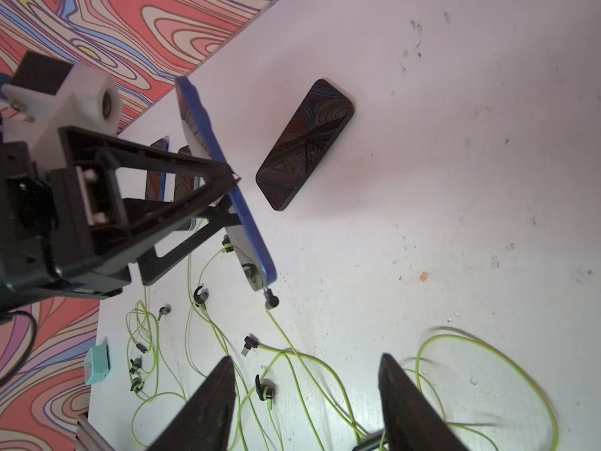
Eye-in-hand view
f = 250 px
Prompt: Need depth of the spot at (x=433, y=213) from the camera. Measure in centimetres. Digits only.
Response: 21.7

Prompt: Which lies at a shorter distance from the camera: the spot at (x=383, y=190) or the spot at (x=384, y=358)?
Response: spot at (x=384, y=358)

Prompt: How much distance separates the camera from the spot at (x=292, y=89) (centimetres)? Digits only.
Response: 34.6

